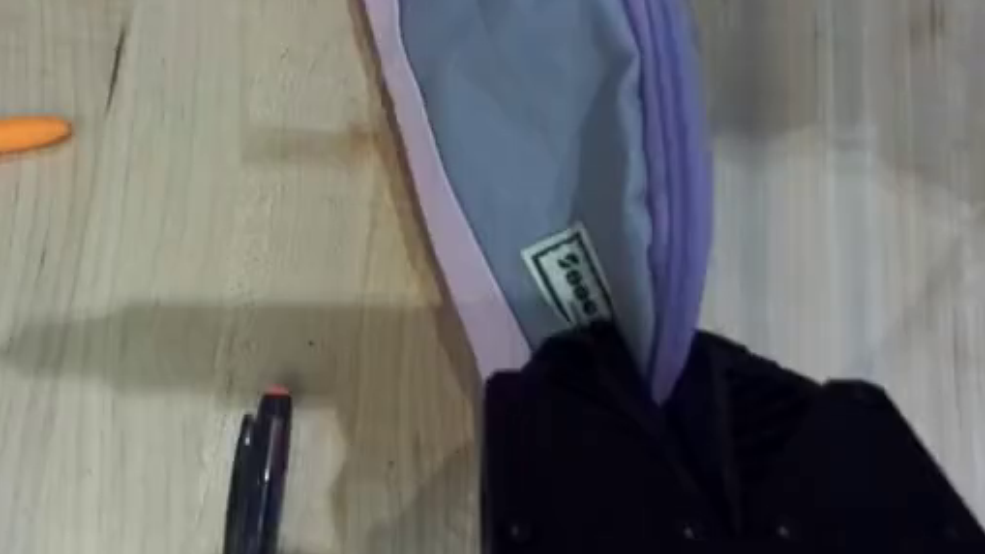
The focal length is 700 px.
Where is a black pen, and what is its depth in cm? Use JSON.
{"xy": [258, 514], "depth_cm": 22.3}
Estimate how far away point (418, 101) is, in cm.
21.1
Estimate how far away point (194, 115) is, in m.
0.243
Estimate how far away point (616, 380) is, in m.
0.165
